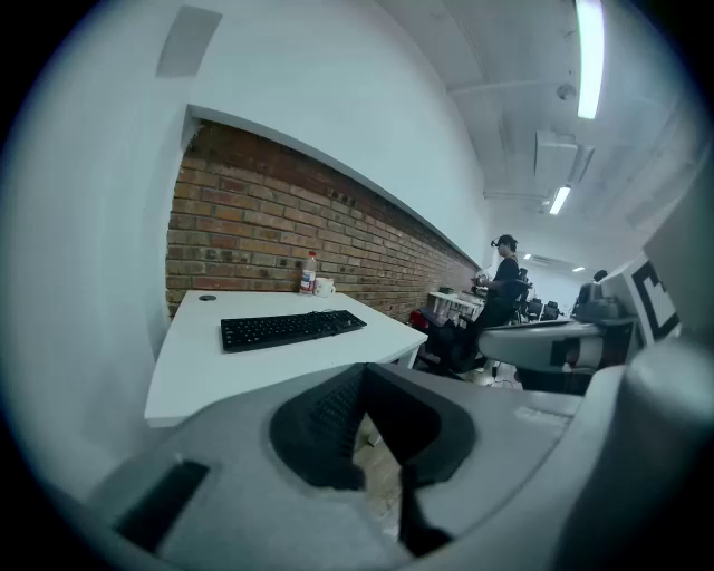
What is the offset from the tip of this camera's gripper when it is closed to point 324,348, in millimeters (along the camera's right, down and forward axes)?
(-107, 116, 313)

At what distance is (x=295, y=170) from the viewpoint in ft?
2.213

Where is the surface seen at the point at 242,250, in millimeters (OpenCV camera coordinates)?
(-507, -145, 626)

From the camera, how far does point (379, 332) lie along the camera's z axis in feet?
1.946

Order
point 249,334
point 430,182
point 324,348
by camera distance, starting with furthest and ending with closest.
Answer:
1. point 430,182
2. point 324,348
3. point 249,334

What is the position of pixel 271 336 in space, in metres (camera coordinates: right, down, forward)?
(-0.221, 0.128, 0.378)

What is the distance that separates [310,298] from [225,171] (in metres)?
0.674

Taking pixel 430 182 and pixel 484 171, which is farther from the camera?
pixel 484 171

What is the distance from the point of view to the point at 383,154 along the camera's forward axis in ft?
2.651

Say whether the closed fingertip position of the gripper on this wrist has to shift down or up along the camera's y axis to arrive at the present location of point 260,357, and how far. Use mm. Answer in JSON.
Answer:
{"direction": "down", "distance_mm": 108}

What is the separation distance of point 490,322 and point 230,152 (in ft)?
5.999

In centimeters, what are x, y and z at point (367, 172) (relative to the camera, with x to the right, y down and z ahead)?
(3.0, -57.9, 77.7)

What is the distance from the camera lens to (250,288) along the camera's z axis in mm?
687

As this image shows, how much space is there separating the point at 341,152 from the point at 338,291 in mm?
759

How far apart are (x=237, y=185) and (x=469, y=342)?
1692mm

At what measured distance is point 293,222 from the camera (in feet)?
2.463

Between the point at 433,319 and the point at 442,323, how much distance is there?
0.092 m

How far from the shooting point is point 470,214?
206.7cm

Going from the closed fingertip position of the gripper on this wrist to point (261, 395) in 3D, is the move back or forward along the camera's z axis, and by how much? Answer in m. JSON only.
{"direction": "back", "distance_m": 0.047}

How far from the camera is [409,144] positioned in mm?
924

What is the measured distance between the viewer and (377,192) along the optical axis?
3.152ft

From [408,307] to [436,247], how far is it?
78.0 centimetres

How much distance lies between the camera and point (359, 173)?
0.753 metres

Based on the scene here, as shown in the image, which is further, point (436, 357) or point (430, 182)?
point (436, 357)

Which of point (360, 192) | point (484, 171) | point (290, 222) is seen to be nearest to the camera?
point (290, 222)

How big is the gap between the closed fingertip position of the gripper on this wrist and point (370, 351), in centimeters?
37.4

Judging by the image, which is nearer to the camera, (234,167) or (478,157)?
(234,167)
